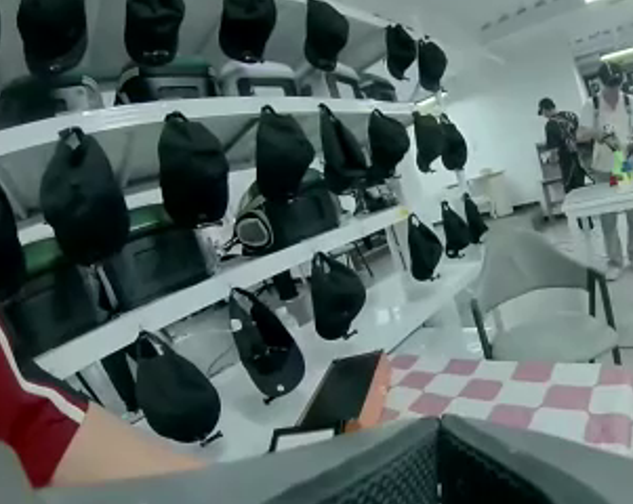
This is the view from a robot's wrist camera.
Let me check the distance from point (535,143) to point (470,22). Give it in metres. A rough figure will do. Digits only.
2.0

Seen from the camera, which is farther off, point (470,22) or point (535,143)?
point (535,143)

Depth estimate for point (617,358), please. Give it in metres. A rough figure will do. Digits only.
0.7

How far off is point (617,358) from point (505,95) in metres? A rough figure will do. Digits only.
4.4

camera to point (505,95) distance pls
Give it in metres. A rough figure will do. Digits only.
3.8

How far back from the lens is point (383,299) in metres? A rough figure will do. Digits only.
1.5

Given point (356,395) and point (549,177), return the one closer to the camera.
point (356,395)

